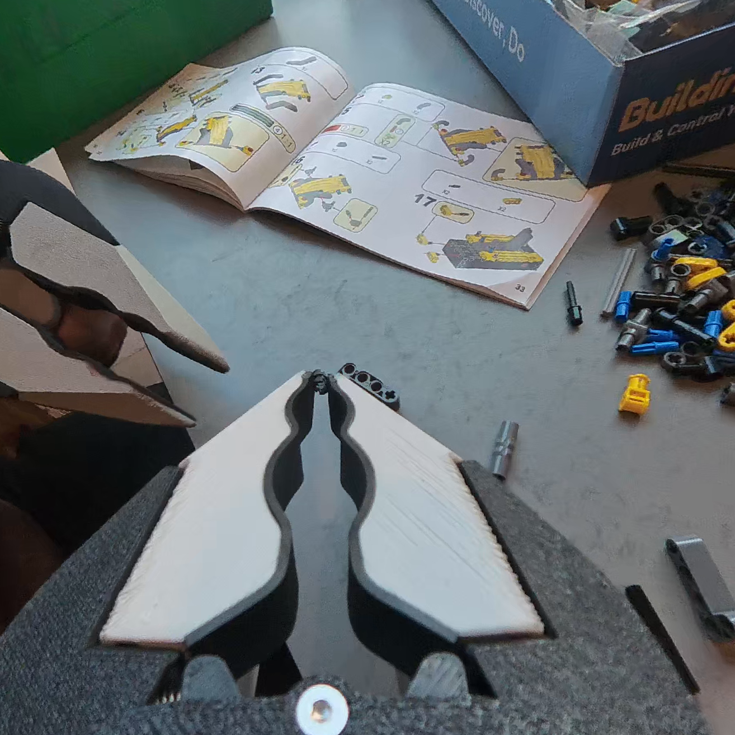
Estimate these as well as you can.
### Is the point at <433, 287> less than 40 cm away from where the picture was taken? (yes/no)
Yes

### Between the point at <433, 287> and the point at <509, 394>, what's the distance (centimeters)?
Around 7.0 cm

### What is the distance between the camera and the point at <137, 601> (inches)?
Around 2.4 in

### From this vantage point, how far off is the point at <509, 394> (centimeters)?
Around 19.9 cm

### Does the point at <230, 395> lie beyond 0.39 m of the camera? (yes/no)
No

